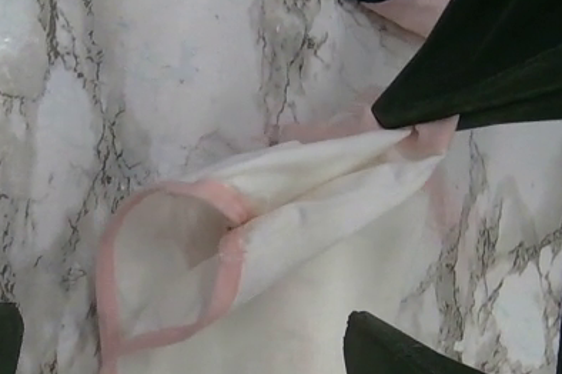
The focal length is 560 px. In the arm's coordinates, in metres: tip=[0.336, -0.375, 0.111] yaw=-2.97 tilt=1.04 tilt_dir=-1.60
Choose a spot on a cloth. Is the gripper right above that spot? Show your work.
Cloth: pixel (236, 267)
Where the gripper would land: (119, 327)
Offset right in the picture ≈ 0.027 m
Offset up in the picture ≈ 0.019 m
Picture right, in the arm's axes = (cos(yaw), sin(yaw)) = (cos(-2.97), sin(-2.97)) = (-0.985, -0.171)
Picture up, in the arm's axes = (-sin(yaw), cos(yaw)) = (0.171, -0.985)
Move = offset right × picture right + offset up × picture up = 0.027 × (-0.985, -0.171) + 0.019 × (0.171, -0.985) = (-0.023, -0.023) m
Goal = tip + move = (0.336, -0.375) + (-0.023, -0.023) = (0.313, -0.398) m
Length of the move = √((-0.023)² + (-0.023)²) = 0.033 m
Lined up (within 0.02 m)? 0.033 ≥ 0.02, so no
